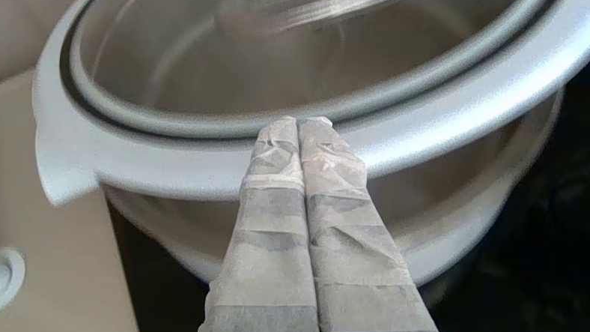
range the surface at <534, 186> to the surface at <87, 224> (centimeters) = 37.0
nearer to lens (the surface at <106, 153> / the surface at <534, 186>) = surface at <106, 153>
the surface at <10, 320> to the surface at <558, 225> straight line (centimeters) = 43.2
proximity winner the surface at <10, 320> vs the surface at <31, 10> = surface at <10, 320>
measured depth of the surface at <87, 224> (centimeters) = 41.0
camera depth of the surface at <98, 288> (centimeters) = 37.9
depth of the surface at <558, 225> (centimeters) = 38.0
